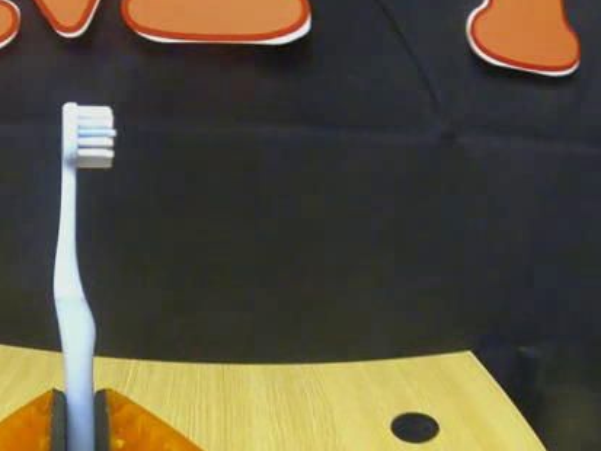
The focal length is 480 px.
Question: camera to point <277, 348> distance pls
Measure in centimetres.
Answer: Approx. 48.7 centimetres

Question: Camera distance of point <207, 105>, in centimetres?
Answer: Approx. 36.9 centimetres

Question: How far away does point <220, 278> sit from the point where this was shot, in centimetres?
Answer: Approx. 44.0 centimetres

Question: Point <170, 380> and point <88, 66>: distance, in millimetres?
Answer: Approx. 354 millimetres

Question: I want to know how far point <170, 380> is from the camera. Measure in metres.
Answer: Approx. 0.443 metres

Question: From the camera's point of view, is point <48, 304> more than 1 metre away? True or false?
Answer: False

